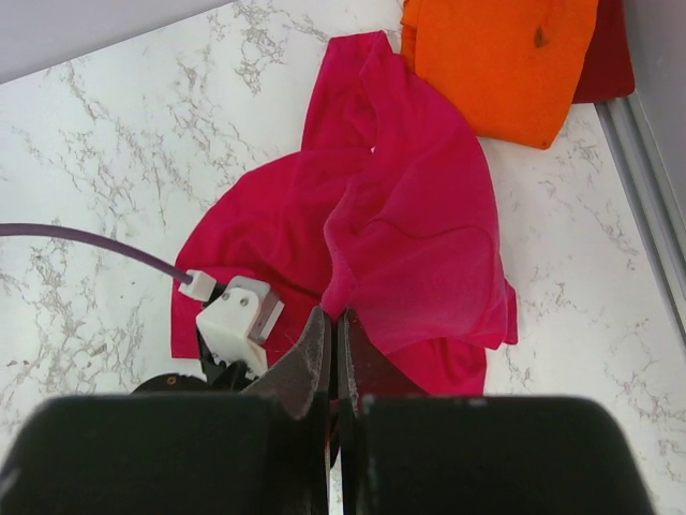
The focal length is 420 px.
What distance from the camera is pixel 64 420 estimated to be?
33 mm

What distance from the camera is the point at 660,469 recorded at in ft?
1.299

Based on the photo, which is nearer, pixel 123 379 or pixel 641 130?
pixel 641 130

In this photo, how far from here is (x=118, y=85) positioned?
1.829ft

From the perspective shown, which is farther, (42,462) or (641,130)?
(641,130)

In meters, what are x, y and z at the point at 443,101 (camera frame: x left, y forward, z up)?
(-0.103, 0.419, 0.158)

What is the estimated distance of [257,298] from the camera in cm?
30.2

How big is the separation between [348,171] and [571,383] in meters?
0.319

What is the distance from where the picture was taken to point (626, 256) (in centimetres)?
42.4

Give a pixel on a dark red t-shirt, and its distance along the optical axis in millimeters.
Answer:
(606, 64), 437 millimeters

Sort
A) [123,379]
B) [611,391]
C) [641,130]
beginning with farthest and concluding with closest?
[123,379] > [641,130] > [611,391]

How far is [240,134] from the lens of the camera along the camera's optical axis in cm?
51.7

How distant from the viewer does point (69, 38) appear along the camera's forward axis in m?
0.548

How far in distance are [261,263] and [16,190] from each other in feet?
1.232

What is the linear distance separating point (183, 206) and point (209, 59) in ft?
0.641

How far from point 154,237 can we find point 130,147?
0.420 ft

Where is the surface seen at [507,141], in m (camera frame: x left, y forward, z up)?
(-0.177, 0.444, 0.125)

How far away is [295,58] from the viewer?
517 millimetres
